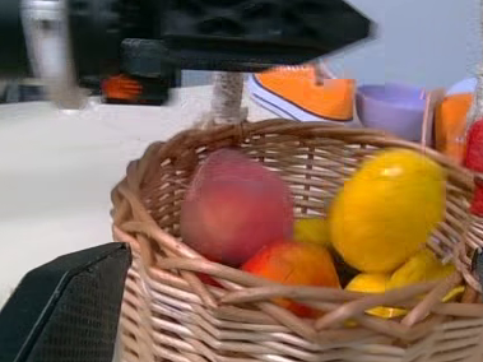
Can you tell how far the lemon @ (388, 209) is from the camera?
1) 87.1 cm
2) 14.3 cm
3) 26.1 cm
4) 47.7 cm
3
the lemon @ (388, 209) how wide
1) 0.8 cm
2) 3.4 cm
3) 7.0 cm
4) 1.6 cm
3
